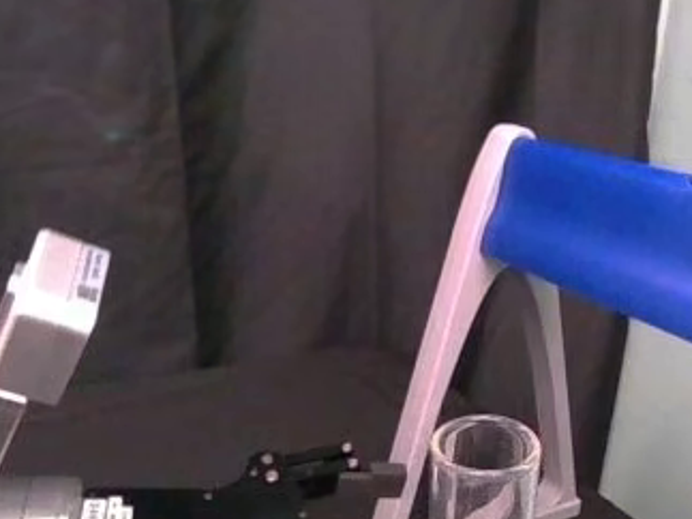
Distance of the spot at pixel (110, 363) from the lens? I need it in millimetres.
798 millimetres
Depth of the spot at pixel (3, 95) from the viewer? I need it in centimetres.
68.7 centimetres
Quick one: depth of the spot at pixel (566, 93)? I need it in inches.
34.4 inches
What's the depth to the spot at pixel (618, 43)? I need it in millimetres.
864 millimetres
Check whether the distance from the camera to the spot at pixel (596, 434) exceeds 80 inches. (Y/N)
N
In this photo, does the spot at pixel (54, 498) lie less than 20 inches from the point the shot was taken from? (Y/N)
Y
